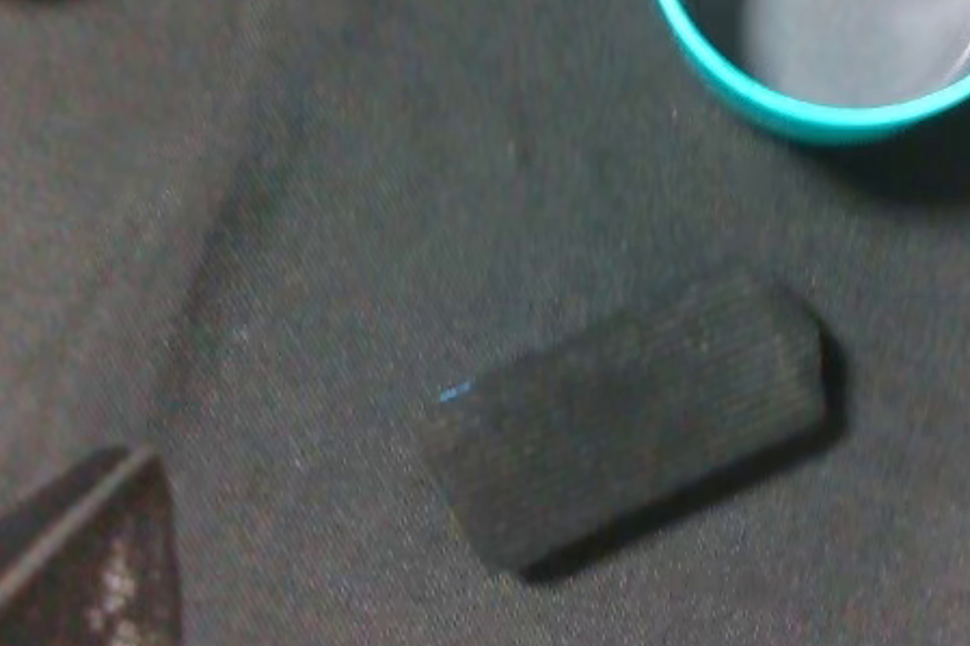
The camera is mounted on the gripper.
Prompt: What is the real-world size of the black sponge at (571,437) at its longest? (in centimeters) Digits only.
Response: 11.8

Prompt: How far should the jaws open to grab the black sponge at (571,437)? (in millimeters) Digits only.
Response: 52

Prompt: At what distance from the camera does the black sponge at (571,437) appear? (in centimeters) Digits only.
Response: 37.6

